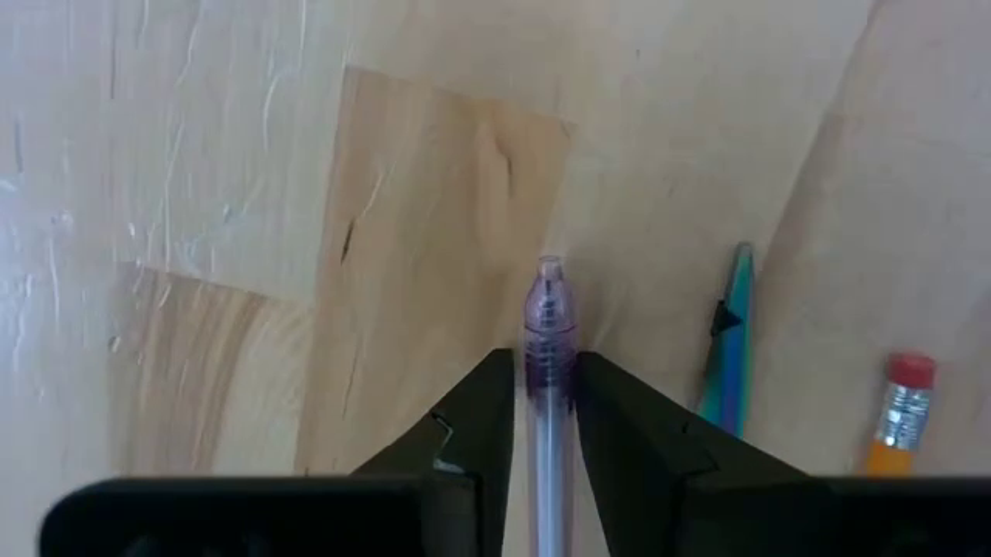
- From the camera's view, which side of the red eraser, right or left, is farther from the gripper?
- Right
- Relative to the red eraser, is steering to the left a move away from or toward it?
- Away from
